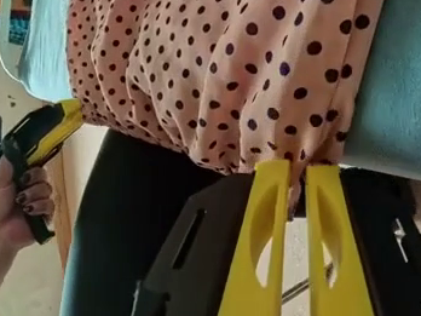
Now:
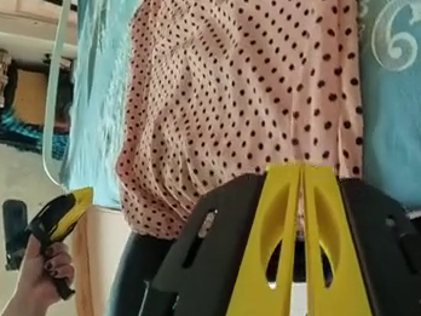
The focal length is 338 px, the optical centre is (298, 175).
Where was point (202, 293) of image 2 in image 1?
on the gripper
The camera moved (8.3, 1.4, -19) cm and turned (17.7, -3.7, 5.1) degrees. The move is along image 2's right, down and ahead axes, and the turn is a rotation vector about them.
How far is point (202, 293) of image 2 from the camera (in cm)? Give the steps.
Match in image 1: it moves with the camera, so can't triangulate
Estimated depth: about 7.3 cm
